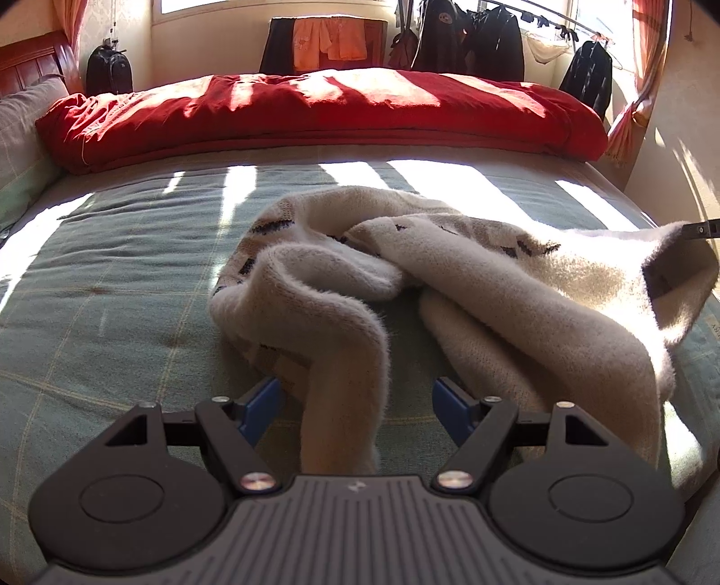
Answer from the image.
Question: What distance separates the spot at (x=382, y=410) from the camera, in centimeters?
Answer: 20.2

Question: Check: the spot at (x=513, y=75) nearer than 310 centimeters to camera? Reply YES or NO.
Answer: YES

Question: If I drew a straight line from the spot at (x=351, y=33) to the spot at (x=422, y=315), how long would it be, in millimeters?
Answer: 1702

